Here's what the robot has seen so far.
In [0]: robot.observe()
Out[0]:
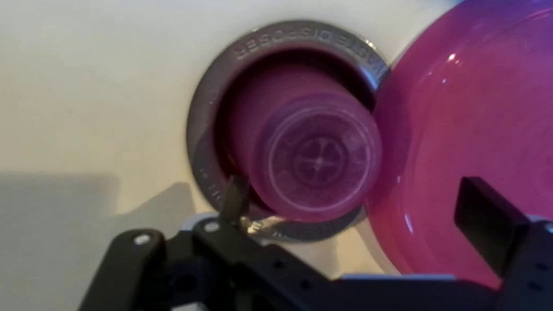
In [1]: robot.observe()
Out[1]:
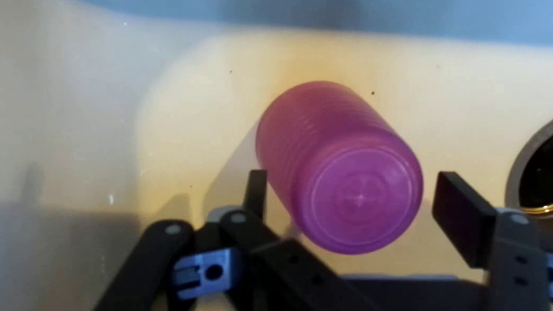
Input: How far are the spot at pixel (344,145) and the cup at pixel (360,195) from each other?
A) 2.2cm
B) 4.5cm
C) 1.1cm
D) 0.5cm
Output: A) 2.2cm
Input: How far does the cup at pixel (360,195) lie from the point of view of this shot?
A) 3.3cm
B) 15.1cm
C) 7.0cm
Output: B) 15.1cm
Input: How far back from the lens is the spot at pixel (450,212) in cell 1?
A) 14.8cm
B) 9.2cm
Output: A) 14.8cm
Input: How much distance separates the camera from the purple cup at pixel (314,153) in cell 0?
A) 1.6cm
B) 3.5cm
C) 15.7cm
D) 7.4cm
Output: C) 15.7cm
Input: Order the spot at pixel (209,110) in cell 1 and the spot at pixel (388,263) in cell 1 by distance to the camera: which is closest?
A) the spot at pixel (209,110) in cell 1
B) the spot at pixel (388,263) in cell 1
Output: A) the spot at pixel (209,110) in cell 1
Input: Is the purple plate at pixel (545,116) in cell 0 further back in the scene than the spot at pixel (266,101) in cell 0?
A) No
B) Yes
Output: B) Yes
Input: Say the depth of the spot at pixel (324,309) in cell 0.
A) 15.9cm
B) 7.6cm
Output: B) 7.6cm
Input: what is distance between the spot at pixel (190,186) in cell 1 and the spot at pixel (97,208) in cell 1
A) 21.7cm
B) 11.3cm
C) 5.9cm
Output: C) 5.9cm
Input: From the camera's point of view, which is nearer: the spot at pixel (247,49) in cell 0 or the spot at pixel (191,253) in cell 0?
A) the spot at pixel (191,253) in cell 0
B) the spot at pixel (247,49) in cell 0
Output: A) the spot at pixel (191,253) in cell 0
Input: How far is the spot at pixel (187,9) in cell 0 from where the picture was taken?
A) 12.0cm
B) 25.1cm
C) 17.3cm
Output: C) 17.3cm
